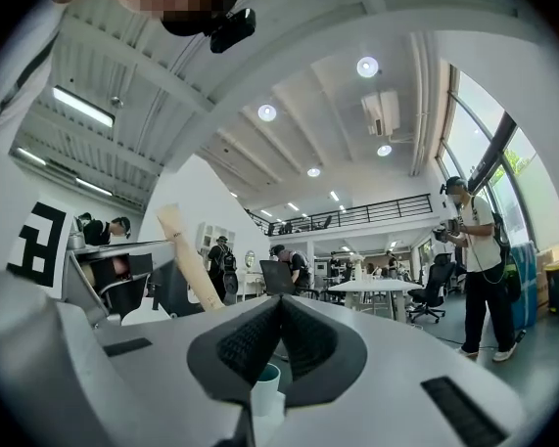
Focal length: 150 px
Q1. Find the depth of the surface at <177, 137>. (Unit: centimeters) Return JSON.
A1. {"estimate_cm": 182.5}

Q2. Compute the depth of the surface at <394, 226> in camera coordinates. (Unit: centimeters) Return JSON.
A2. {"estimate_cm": 442.4}

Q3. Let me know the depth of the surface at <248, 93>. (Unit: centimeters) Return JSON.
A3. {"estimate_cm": 112.5}

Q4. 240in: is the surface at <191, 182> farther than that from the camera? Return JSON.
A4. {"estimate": false}

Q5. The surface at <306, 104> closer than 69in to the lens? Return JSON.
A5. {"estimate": false}

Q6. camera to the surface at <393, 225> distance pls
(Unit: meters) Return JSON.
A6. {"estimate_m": 4.446}

